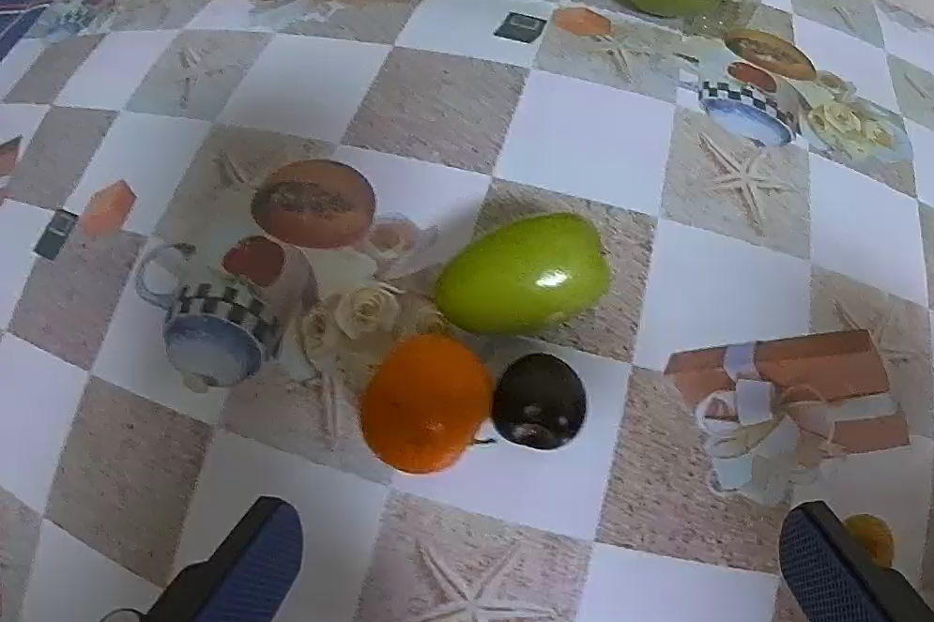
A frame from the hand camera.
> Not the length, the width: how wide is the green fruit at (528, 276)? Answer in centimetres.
3cm
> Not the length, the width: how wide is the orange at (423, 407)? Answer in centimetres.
3cm
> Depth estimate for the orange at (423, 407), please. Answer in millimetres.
148mm
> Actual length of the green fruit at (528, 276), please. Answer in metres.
0.05m
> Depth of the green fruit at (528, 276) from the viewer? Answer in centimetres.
17cm
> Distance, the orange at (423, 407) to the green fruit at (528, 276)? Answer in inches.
2in
